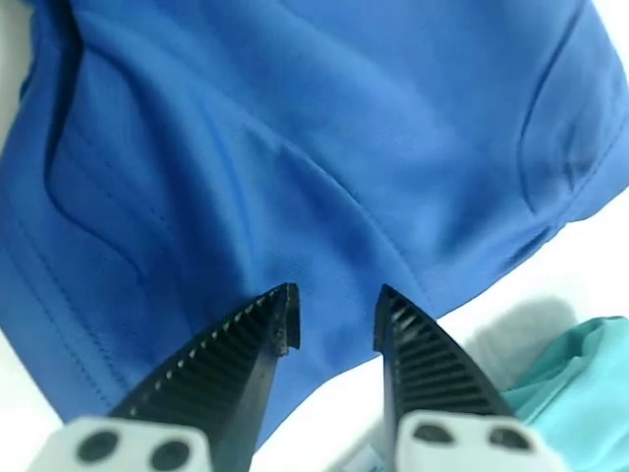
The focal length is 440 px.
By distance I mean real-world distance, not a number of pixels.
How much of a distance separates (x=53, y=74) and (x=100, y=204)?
0.034m

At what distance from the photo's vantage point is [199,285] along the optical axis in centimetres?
13.0

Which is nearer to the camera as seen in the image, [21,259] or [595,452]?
[21,259]

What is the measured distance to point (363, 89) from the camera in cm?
13.9

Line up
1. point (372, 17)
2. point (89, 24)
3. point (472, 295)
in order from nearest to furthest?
point (89, 24)
point (372, 17)
point (472, 295)

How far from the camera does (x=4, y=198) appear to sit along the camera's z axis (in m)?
0.111

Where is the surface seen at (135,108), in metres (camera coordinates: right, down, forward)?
(-0.050, -0.034, 0.118)

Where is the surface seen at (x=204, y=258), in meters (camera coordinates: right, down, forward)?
(-0.035, 0.006, 0.129)

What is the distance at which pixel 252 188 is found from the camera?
0.445 feet

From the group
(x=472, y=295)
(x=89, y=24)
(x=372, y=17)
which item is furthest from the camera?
(x=472, y=295)

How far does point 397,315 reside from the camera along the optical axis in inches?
4.48

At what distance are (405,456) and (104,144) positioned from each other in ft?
0.339

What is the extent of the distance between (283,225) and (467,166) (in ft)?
0.223

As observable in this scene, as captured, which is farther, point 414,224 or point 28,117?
point 414,224

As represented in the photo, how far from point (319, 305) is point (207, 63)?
8.1cm

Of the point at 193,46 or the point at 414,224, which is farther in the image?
the point at 414,224

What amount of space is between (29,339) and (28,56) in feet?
0.244

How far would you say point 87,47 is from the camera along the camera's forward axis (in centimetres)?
11.2

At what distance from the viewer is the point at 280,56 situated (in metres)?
0.130

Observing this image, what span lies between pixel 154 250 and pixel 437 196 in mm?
94

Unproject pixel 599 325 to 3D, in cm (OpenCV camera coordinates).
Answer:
(10.8, 3.5, 17.5)

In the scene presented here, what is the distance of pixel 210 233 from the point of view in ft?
0.418

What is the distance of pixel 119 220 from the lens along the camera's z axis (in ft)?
0.402
